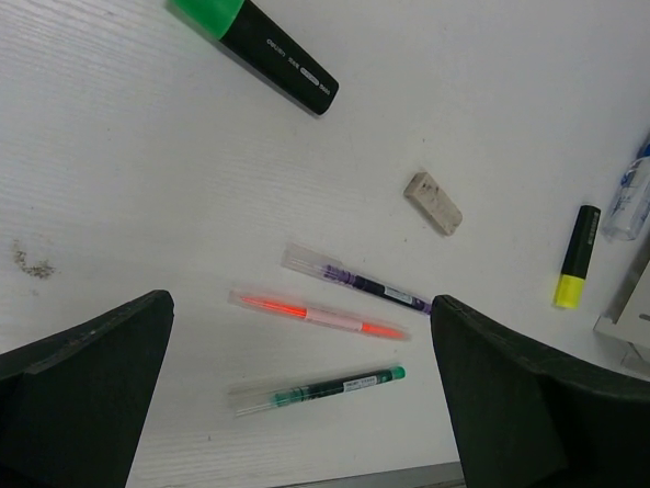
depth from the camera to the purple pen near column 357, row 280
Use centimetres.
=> roughly 29.8 centimetres
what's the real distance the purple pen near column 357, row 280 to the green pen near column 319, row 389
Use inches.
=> roughly 3.2 inches
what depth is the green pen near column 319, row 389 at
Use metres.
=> roughly 0.298 metres
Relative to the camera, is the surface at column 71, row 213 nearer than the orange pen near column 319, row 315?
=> yes
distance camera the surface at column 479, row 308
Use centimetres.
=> roughly 38.1 centimetres
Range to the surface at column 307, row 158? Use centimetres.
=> roughly 27.1 centimetres
